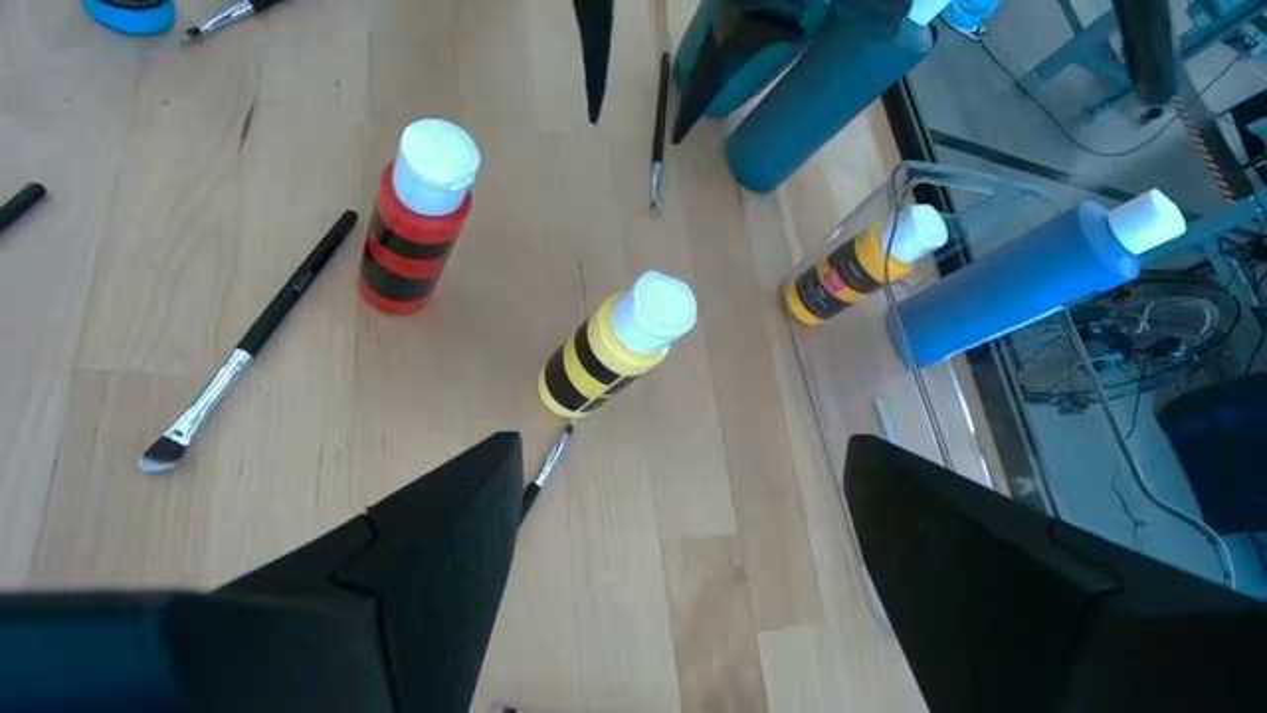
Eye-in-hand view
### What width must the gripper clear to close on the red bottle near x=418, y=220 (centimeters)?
3.3

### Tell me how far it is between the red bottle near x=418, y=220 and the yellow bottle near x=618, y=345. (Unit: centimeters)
8.7

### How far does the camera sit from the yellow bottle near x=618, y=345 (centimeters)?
25.2

